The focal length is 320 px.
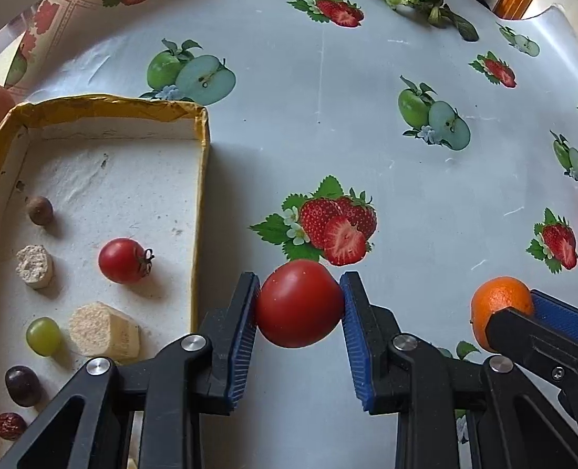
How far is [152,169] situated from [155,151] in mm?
17

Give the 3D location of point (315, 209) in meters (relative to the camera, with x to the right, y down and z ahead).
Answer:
(0.020, -0.019, 0.245)

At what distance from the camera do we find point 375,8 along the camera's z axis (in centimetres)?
33.4

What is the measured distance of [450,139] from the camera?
293mm

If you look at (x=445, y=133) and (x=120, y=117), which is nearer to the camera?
(x=120, y=117)

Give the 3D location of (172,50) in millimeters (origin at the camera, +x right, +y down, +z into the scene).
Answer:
(-120, -181, 273)

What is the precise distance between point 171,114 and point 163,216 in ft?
0.261

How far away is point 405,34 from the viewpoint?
33.0 centimetres

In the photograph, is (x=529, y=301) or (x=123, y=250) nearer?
(x=529, y=301)

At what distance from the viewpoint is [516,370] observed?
6.3 centimetres

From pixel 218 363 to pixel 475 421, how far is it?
70 mm

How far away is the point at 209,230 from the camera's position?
0.739ft

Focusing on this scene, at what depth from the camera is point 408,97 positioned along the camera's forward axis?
298 mm

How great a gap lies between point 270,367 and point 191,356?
126 millimetres

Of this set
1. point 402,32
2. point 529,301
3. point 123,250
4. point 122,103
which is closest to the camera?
point 529,301

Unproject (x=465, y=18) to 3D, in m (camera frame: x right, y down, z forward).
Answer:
(0.289, -0.343, 0.380)

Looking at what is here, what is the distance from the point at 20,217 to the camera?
197mm

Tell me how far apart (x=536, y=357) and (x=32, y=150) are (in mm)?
368

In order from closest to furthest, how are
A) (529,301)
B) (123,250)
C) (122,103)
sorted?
(529,301)
(123,250)
(122,103)

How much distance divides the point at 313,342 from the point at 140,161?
201 millimetres

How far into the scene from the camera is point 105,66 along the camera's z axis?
0.262 m

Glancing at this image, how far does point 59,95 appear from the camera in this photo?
24.9cm
